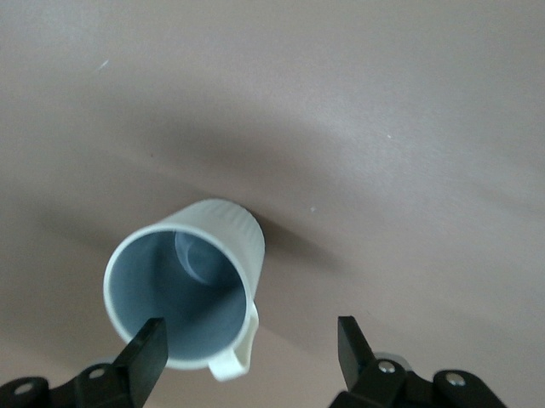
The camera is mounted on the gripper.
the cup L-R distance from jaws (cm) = left 6.0
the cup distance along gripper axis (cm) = 11.1
